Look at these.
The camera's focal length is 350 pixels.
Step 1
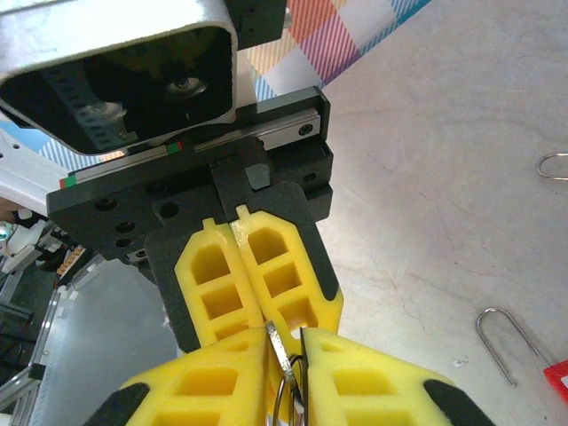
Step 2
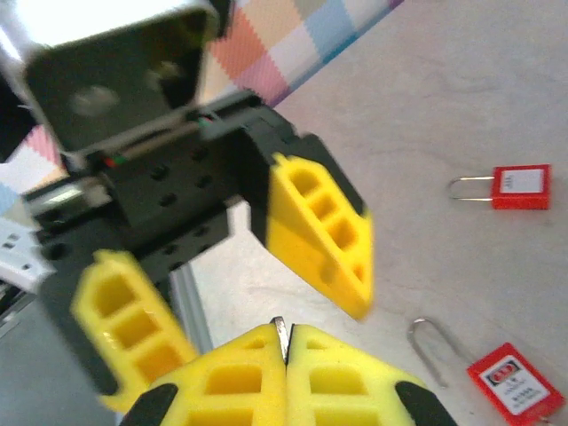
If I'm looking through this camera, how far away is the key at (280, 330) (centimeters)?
about 8.6 cm
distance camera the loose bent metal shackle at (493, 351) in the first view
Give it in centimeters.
about 27.0 cm
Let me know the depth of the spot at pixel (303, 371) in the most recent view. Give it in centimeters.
about 6.7 cm
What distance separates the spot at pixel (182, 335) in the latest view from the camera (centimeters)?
about 10.1 cm
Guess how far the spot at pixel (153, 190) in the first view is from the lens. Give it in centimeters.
about 11.2 cm
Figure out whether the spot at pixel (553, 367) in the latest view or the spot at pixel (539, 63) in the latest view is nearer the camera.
the spot at pixel (553, 367) in the latest view
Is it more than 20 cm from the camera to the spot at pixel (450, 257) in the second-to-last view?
yep
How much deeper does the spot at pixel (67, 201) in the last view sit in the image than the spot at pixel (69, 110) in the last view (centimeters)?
about 3.6 cm
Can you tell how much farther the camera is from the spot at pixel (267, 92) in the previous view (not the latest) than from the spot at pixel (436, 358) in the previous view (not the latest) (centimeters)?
about 38.8 cm
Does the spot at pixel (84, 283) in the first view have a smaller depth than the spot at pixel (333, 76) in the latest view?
nope
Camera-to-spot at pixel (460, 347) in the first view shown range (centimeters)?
about 28.5 cm
